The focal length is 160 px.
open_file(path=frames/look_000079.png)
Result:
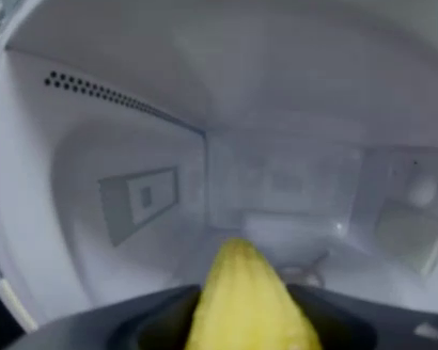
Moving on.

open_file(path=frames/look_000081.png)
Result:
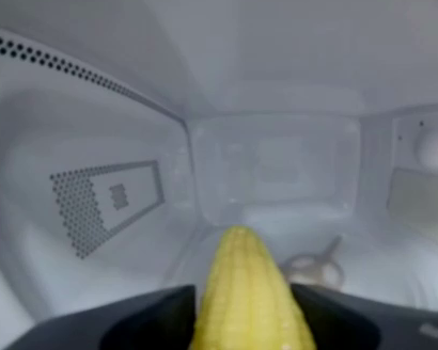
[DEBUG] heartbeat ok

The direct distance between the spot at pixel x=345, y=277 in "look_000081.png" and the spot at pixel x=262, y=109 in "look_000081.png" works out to 22.2 cm.
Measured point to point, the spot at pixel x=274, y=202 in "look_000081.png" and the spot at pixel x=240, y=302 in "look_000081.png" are 20.6 cm apart.
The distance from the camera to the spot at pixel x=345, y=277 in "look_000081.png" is 10.0 cm.
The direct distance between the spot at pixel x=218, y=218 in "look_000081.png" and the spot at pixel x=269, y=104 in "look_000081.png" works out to 18.2 cm.
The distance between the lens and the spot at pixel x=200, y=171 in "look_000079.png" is 26.4 cm.
